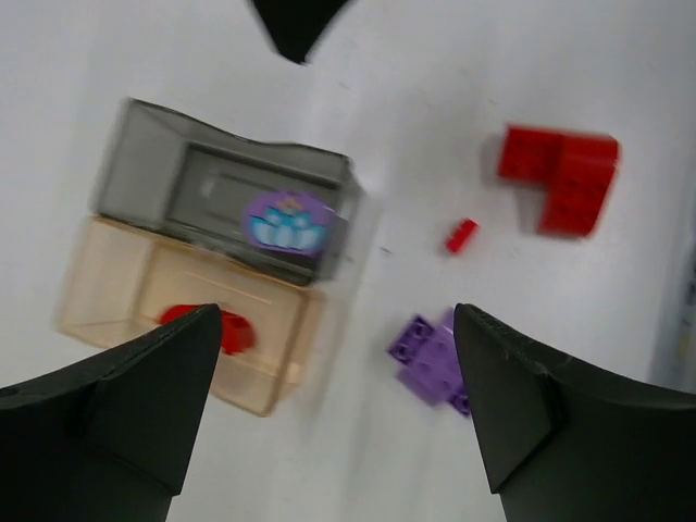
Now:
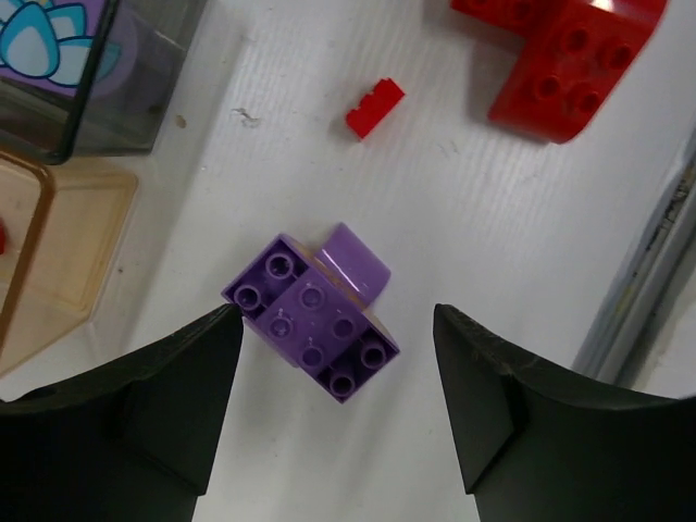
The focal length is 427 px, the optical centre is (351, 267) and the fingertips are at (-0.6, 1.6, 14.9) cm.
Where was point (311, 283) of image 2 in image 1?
[438, 339]
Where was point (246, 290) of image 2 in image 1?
[400, 347]
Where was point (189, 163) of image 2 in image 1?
[355, 282]
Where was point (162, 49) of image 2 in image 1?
[342, 224]
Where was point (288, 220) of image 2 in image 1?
[415, 307]
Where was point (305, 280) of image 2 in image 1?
[434, 338]
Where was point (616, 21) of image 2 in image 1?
[591, 167]
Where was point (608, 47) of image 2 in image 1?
[592, 182]
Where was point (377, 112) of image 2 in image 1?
[463, 237]
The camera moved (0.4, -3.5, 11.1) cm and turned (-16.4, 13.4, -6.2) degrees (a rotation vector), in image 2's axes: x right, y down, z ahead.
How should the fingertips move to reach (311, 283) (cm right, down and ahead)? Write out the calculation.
In image 1: (438, 339)
Lens distortion: small
Corrected for the turn = (438, 339) rotated by (16.4, -13.4, 6.2) degrees = (335, 219)
Shift in y = 219 - 283 = -64 px
Pixels from centre = 219 - 267 = -48 px
Depth = (focal length × move down - pixels from centre × move ahead) / shift = (427 × (-3.5) - (-48) × 11.1) / (-64) = (-1494.5 - (-532.8)) / (-64) = -961.7 / (-64) = 15.0 cm
Right of the camera = (x - centre x) × depth / focal length = (311 - 351) × 15.0 / 427 = -1.4 cm
Down from the camera = (y - centre y) × depth / focal length = (283 - 267) × 15.0 / 427 = 0.6 cm
Offset = (right, down, depth) - fingertips = (-1.4, 0.6, 15.0) - (-0.6, 1.6, 14.9) = (-0.8, -1.0, 0.1) cm
Would the fingertips close on that exact spot? maybe
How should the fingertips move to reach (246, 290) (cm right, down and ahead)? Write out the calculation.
In image 1: (400, 347)
Lens distortion: small
Corrected for the turn = (400, 347) rotated by (16.4, -13.4, 6.2) degrees = (297, 223)
Shift in y = 223 - 290 = -67 px
Pixels from centre = 223 - 267 = -44 px
Depth = (focal length × move down - pixels from centre × move ahead) / shift = (427 × (-3.5) - (-44) × 11.1) / (-67) = (-1494.5 - (-488.4)) / (-67) = -1006.1 / (-67) = 15.0 cm
Right of the camera = (x - centre x) × depth / focal length = (246 - 351) × 15.0 / 427 = -3.7 cm
Down from the camera = (y - centre y) × depth / focal length = (290 - 267) × 15.0 / 427 = 0.8 cm
Offset = (right, down, depth) - fingertips = (-3.7, 0.8, 15.0) - (-0.6, 1.6, 14.9) = (-3.1, -0.8, 0.1) cm
Would the fingertips close on that exact spot? maybe
